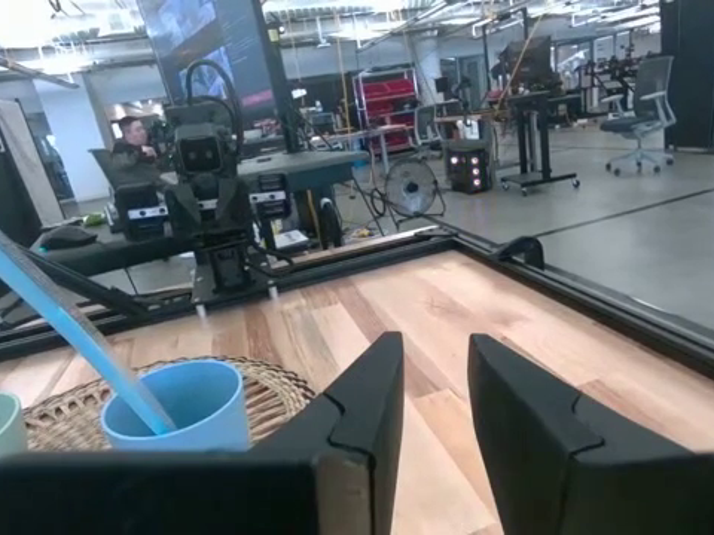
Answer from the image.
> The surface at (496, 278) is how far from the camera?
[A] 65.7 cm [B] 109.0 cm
A
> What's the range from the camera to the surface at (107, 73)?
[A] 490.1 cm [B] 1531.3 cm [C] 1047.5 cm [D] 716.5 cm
A
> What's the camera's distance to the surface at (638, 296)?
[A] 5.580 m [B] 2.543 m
B
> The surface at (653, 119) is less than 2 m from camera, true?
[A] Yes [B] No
B
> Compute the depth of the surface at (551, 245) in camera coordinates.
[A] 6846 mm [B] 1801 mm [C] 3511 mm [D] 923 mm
C
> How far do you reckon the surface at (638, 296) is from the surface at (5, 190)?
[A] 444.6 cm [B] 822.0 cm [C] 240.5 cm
A
